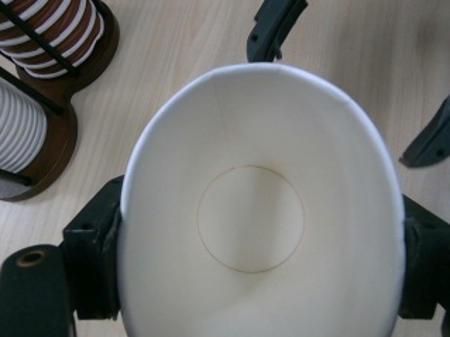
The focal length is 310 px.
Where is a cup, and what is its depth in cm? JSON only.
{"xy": [257, 212], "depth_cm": 11.5}
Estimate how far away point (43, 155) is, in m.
0.25
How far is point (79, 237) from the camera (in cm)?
6.6
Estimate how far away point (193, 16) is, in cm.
27.2
